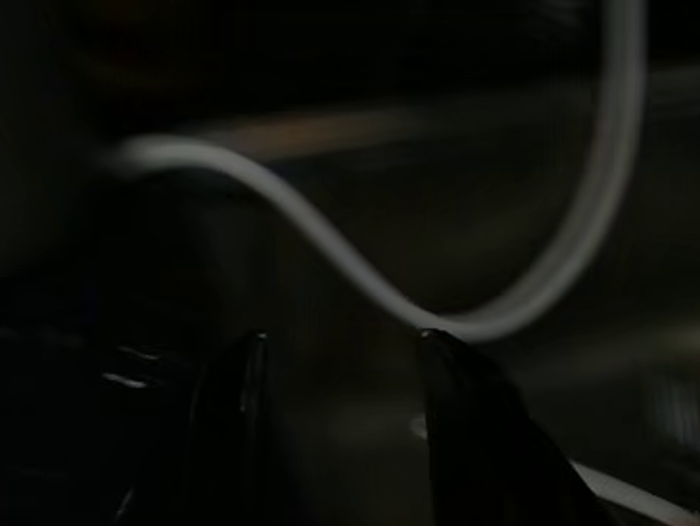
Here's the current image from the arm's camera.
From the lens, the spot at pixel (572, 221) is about 46.6 cm away.
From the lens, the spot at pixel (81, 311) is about 25.6 cm away.
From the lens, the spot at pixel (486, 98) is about 41.5 cm away.
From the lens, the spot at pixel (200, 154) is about 33.9 cm away.
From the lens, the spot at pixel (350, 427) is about 44.9 cm away.
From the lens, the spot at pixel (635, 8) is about 42.7 cm away.
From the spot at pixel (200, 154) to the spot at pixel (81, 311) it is 10.9 cm.
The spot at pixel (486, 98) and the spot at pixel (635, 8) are 9.8 cm apart.
